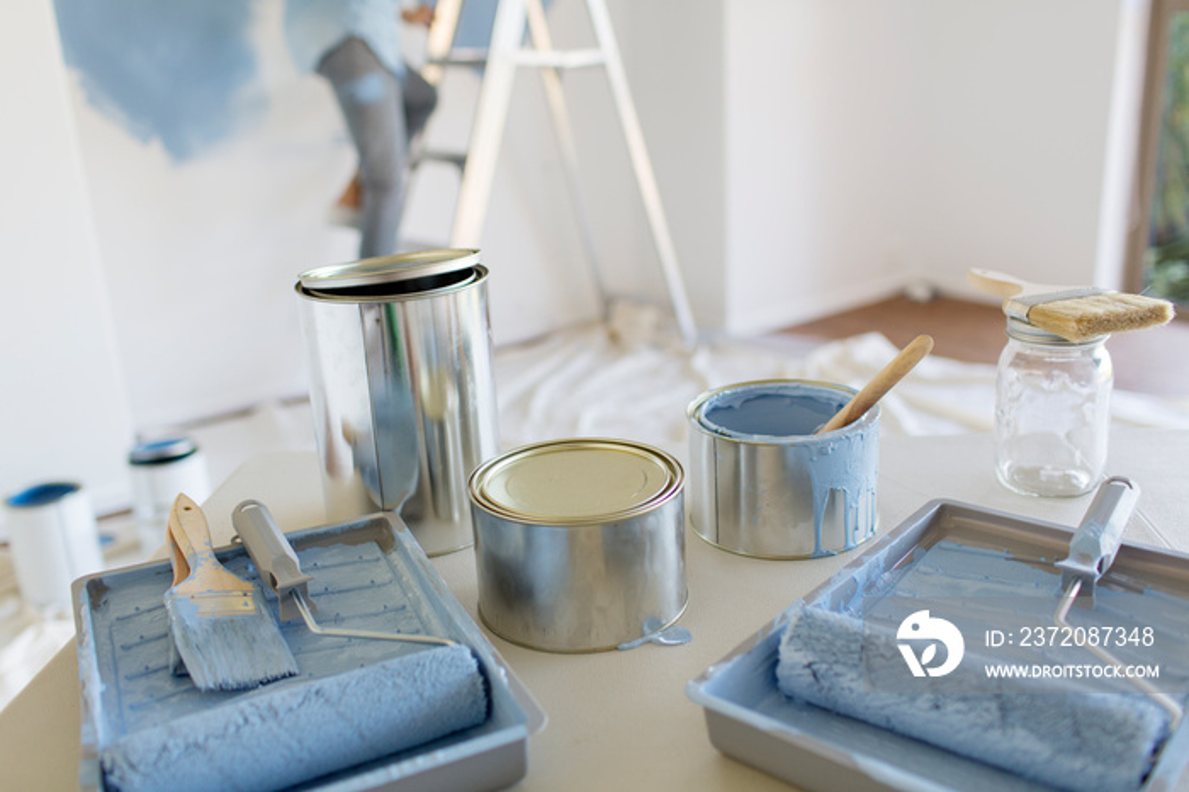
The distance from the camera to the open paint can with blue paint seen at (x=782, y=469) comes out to 4 feet.
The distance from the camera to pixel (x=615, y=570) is 4 feet.
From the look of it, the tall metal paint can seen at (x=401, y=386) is 4 feet from the camera.
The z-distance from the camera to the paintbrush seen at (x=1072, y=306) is 4 feet.
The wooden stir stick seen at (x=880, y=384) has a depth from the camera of 4 feet.
